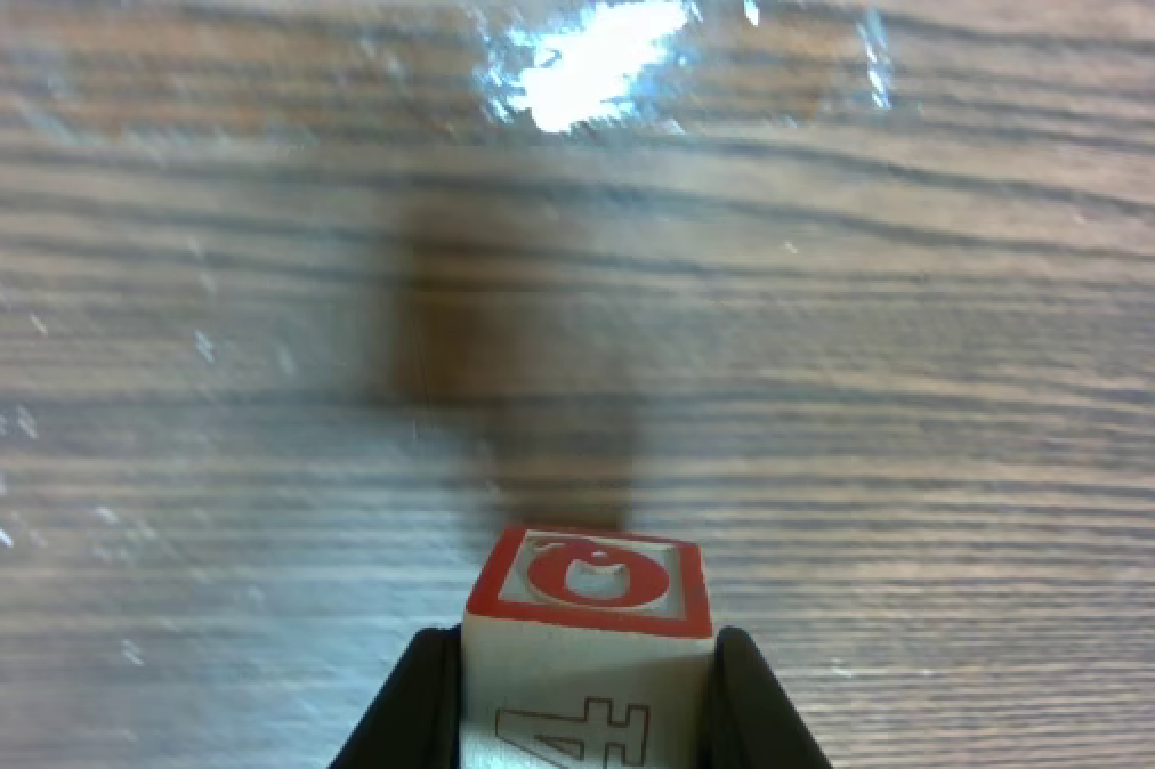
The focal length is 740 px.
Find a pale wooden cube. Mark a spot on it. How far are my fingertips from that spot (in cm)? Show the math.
Where the fingertips would meet: at (554, 675), depth ~ 9.5 cm
Pale wooden cube: at (587, 617), depth ~ 8.4 cm
Ahead = object depth - fingertip depth = 8.4 - 9.5 = -1.1 cm
Right of the fingertips ~ 0.4 cm
Down from the fingertips ~ -1.1 cm
Total distance = sqrt(ahead**2 + right**2 + down**2) = sqrt((-1.1)**2 + 0.4**2 + (-1.1)**2) = 1.6 cm
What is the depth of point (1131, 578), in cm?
15.3
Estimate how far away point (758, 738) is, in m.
0.068
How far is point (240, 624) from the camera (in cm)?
13.1
